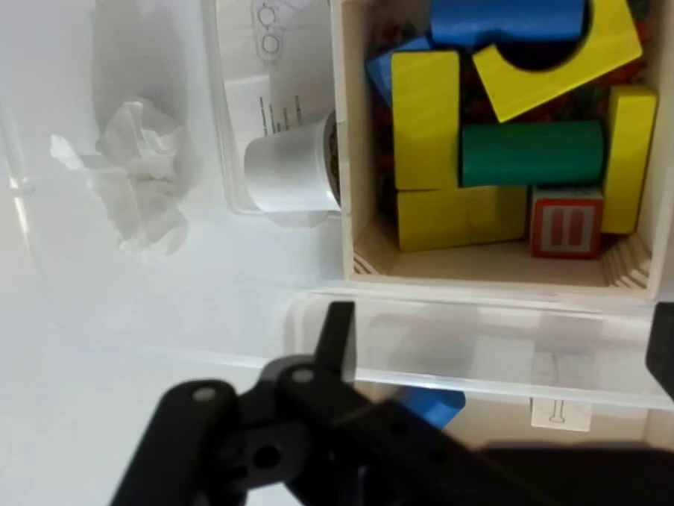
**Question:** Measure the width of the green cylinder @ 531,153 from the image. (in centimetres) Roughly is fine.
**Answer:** The estimated width of the green cylinder @ 531,153 is 3 centimetres.

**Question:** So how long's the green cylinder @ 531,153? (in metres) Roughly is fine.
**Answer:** The maximum extent of the green cylinder @ 531,153 is roughly 0.06 metres.

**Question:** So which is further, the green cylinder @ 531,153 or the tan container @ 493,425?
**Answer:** Checking the green cylinder @ 531,153 against the tan container @ 493,425, the farther from the camera turns out to be the tan container.

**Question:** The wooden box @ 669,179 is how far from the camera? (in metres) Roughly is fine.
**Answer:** From where the picture was taken, the wooden box @ 669,179 is about 0.21 metres away.

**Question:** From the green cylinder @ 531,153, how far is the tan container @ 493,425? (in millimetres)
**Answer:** The green cylinder @ 531,153 and the tan container @ 493,425 sit about 181 millimetres from each other.

